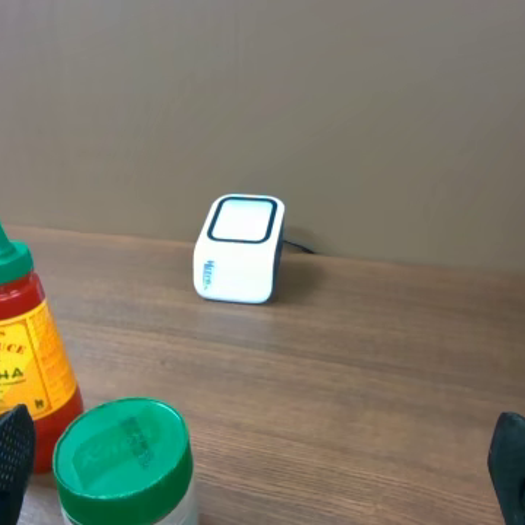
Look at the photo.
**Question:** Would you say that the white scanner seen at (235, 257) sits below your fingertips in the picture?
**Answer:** Nope.

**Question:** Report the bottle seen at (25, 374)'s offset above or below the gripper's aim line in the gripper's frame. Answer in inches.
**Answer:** The gripper should go 4.3 inches down.

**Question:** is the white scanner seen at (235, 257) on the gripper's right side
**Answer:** nope

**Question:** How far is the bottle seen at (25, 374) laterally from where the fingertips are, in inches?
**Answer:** Estimate: 5.7 inches to the left.

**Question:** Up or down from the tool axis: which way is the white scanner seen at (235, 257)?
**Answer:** Move the gripper down.

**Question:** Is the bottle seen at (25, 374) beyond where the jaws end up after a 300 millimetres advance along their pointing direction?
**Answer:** nope

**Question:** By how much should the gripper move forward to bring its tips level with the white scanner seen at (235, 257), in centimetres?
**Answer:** Looks like 39.3 centimetres.

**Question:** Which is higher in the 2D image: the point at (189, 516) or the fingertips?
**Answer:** The fingertips are higher in the 2D image.

